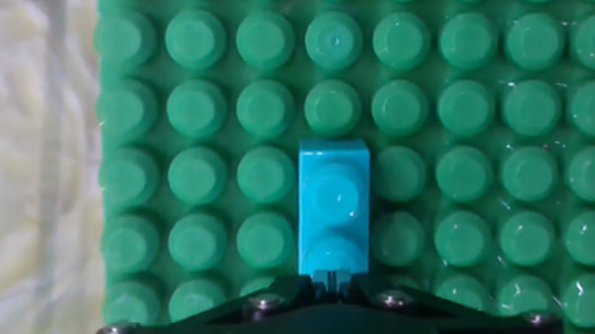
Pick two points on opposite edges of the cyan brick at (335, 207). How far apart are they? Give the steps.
Actual span: about 3.0 cm
Edge pixels: (299, 207), (369, 207)
Span in pixels = 369 - 299 = 70 px
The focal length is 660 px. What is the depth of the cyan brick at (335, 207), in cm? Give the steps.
Depth = focal length * actual span / span in pixels = 660 * 3.0 / 70 = 28.3 cm
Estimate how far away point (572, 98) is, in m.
0.316
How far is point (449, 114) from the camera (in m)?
0.312
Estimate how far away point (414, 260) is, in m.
0.322
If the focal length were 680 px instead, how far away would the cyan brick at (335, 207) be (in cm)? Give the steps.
Depth = focal length * actual span / span in pixels = 680 * 3.0 / 70 = 29.1 cm
